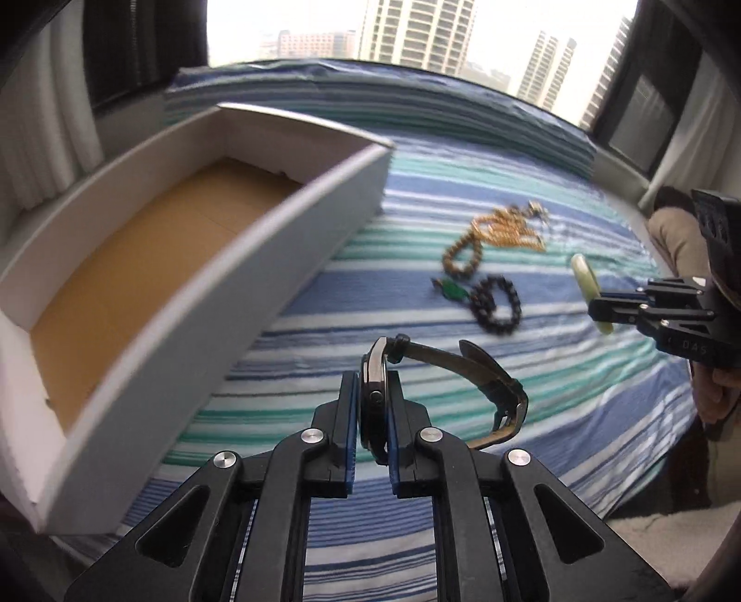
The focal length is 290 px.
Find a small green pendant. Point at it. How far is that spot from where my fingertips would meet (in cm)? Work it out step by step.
Where the fingertips would meet: at (367, 381), depth ≈ 13.1 cm
Small green pendant: at (451, 291), depth ≈ 29.6 cm
Forward = object depth - fingertip depth = 29.6 - 13.1 = 16.5 cm
Right of the fingertips ≈ 8.9 cm
Down from the fingertips ≈ -5.1 cm
Straight-line distance = sqrt(forward^2 + right^2 + down^2) = sqrt(16.5^2 + 8.9^2 + (-5.1)^2) = 19.4 cm
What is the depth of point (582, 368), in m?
0.267
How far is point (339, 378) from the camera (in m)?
0.231
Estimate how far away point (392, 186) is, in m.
0.395
